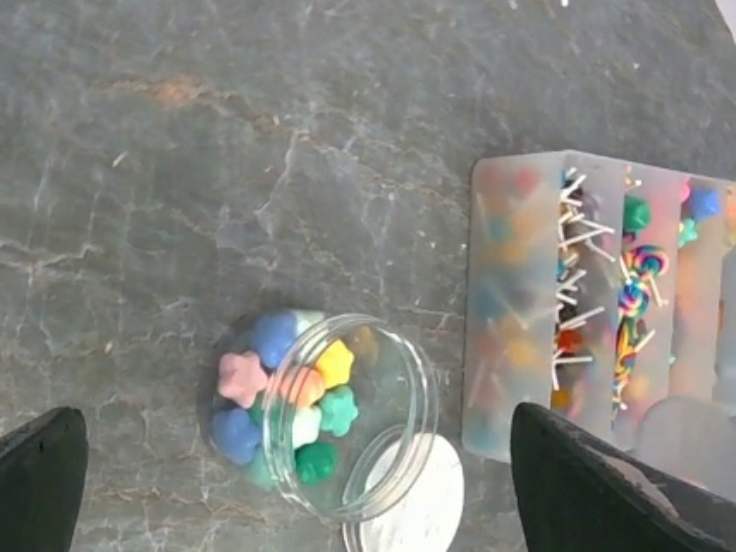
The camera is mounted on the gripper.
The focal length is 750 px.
(1) Distance of the point at column 272, row 380 from the lens?
Solution: 0.307 metres
(2) Which has the lower depth value, the point at column 334, row 473 or the point at column 92, row 253?
Solution: the point at column 92, row 253
(3) Which is farther away in this picture, the point at column 337, row 413 or the point at column 537, row 222?
Solution: the point at column 537, row 222
(4) Work out how far the point at column 315, row 272 is from the camera's viewpoint.
Solution: 0.352 metres
(5) Find the depth of the point at column 601, row 6.
Solution: 0.519 metres
